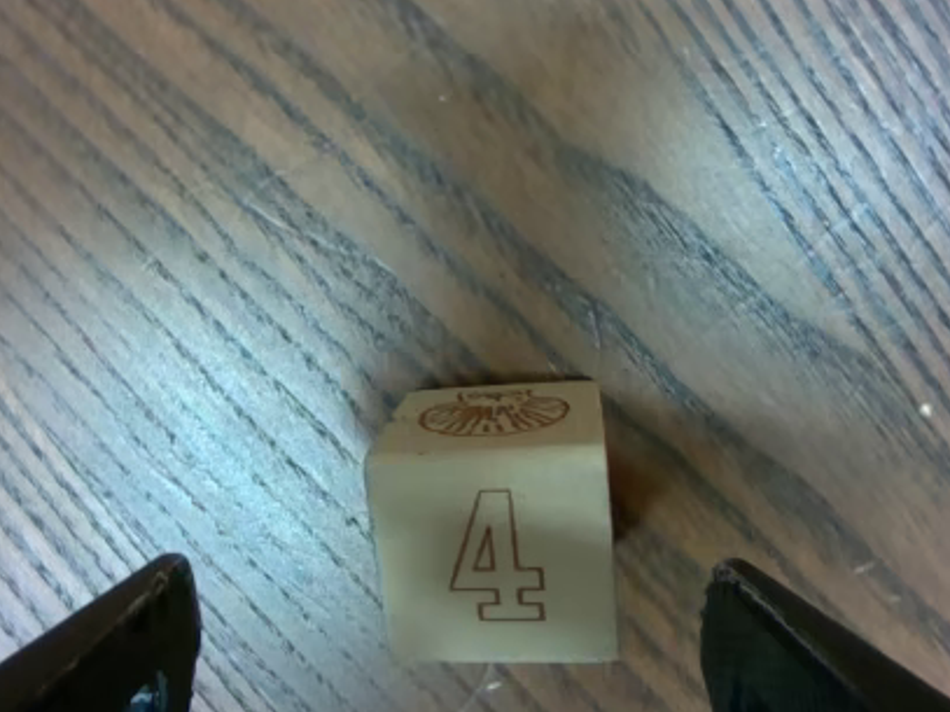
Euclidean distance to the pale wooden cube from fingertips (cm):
2
